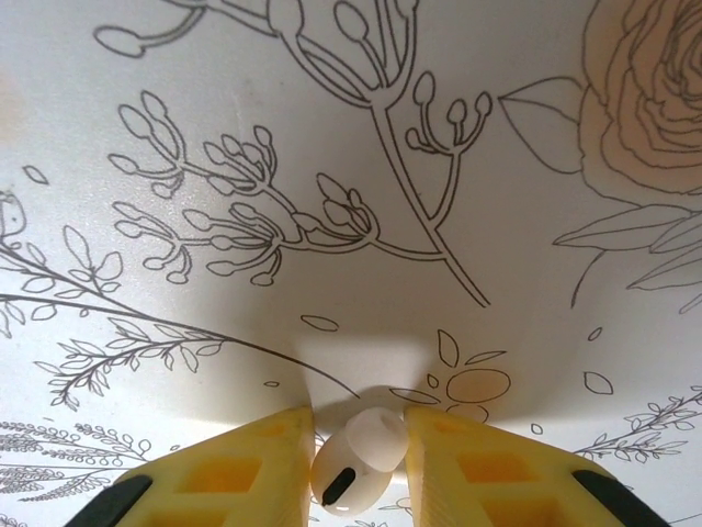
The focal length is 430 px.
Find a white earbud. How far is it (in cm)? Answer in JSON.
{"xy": [354, 466], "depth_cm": 8.3}
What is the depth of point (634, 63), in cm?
5.1
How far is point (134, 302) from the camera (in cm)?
7.3
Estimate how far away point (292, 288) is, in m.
0.071
